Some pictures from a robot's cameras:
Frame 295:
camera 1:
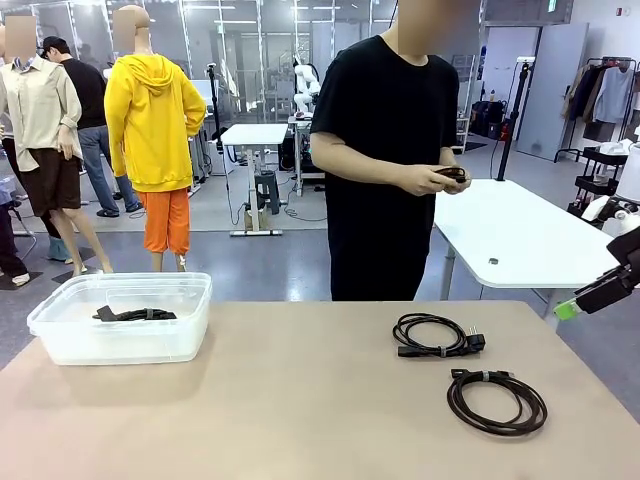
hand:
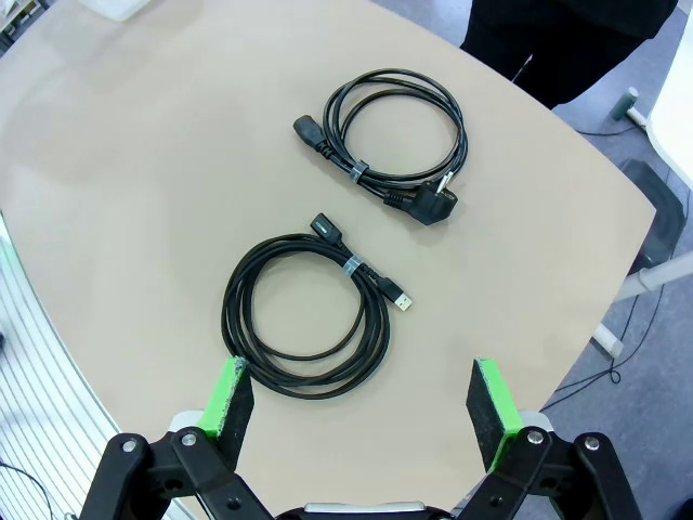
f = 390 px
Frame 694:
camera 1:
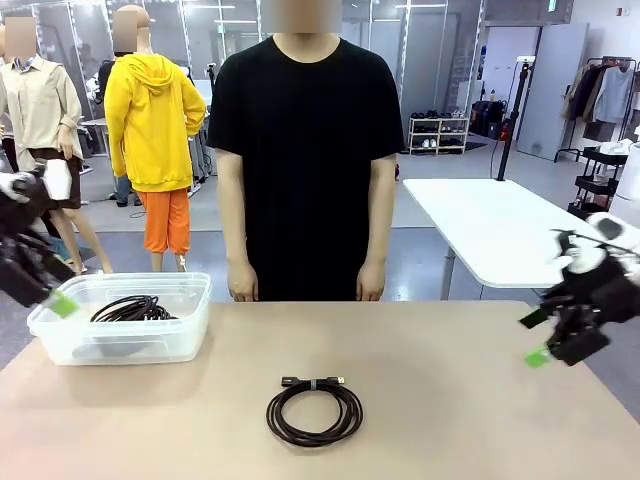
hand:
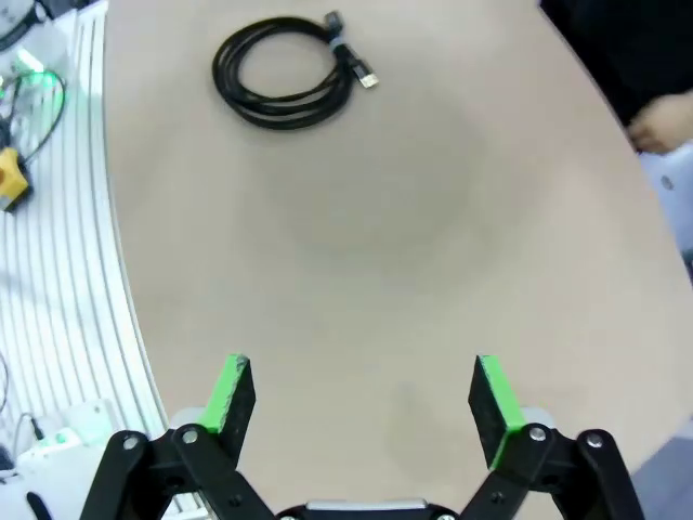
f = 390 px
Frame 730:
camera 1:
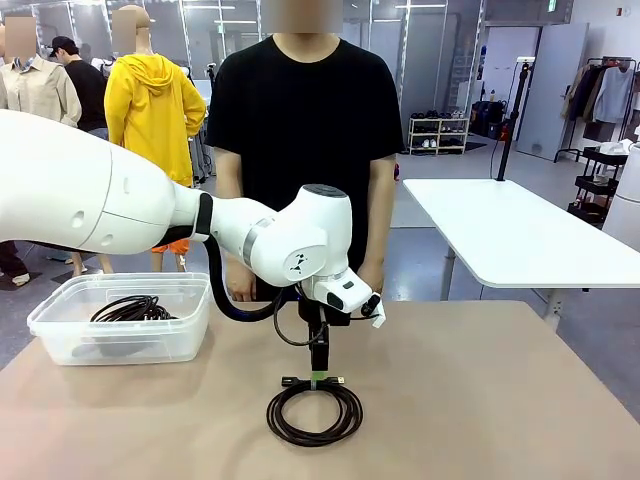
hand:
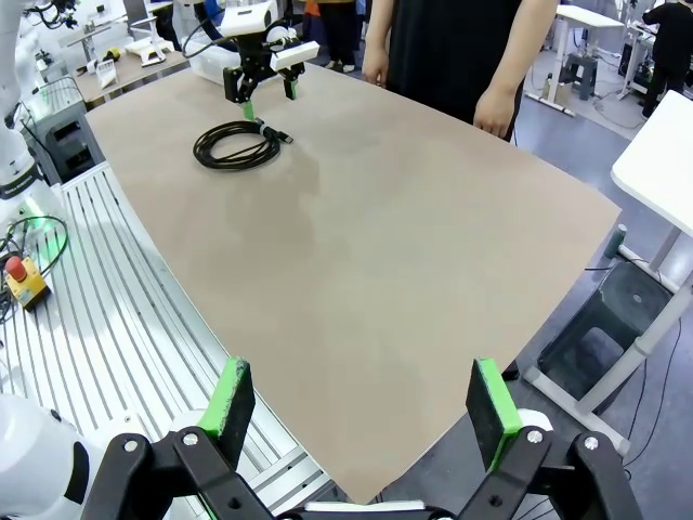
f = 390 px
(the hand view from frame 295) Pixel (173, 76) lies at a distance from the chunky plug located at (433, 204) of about 39cm.
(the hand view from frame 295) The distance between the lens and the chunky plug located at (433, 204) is 35cm.
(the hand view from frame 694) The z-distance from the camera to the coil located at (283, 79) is 39cm.
